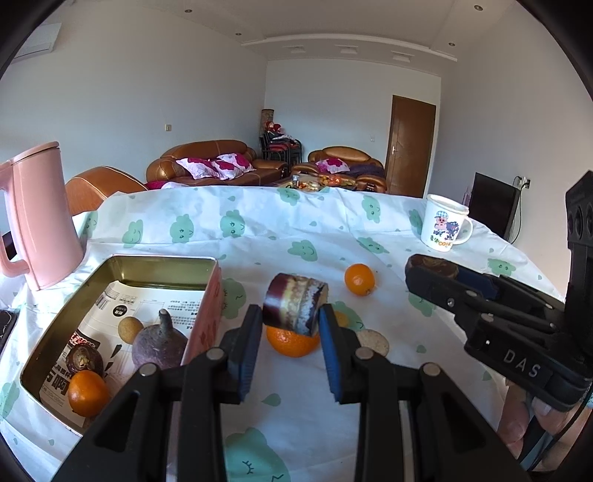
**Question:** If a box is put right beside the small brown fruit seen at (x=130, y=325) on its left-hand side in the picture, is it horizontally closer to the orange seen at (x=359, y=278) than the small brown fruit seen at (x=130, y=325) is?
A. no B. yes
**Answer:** A

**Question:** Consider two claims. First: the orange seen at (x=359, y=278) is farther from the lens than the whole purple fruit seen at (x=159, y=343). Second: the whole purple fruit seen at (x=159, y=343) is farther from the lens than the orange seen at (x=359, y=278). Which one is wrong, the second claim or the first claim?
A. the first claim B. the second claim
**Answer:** B

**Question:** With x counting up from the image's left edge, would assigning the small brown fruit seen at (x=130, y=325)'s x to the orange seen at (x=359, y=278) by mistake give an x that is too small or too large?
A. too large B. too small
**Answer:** B

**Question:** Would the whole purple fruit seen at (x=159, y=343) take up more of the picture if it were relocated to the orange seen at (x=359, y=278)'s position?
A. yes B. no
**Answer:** B

